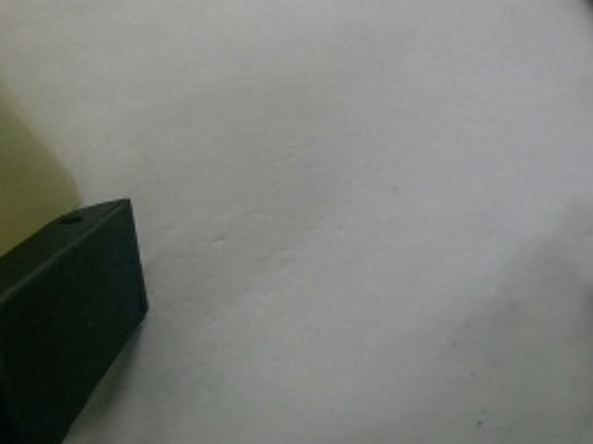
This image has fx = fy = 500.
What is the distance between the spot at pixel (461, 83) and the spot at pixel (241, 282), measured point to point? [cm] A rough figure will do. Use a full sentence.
A straight line from the spot at pixel (461, 83) to the spot at pixel (241, 282) would be 7 cm long.
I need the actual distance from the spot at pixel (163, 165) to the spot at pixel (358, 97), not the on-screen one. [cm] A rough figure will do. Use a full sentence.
Measured point to point, the spot at pixel (163, 165) and the spot at pixel (358, 97) are 5 cm apart.
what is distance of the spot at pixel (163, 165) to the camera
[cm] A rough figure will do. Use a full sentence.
Along the camera's viewing axis, the spot at pixel (163, 165) is 11 cm out.
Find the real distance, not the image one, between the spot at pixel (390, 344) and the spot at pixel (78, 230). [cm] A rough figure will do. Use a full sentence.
Measured point to point, the spot at pixel (390, 344) and the spot at pixel (78, 230) are 6 cm apart.
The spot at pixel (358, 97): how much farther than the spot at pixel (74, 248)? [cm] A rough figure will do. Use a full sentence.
In this image, the spot at pixel (358, 97) is behind the spot at pixel (74, 248) by roughly 4 cm.
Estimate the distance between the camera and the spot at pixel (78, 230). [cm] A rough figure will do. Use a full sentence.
Seen from the camera, the spot at pixel (78, 230) lies at a depth of 8 cm.
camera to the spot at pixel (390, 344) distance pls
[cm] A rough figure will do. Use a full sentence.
From the viewpoint of this photo, the spot at pixel (390, 344) is 9 cm away.
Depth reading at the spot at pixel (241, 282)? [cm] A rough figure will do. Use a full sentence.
Measured from the camera, the spot at pixel (241, 282) is 10 cm away.
